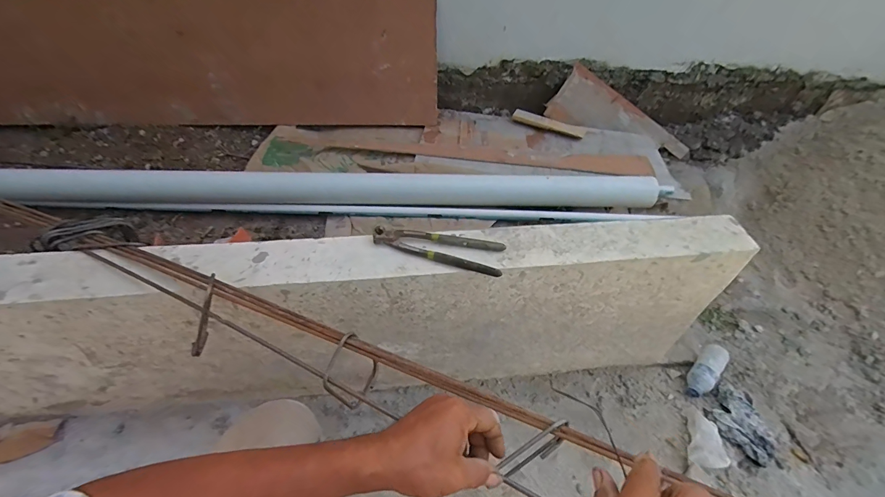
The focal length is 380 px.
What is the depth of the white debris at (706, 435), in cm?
84.9
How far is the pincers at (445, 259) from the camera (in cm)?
63.1
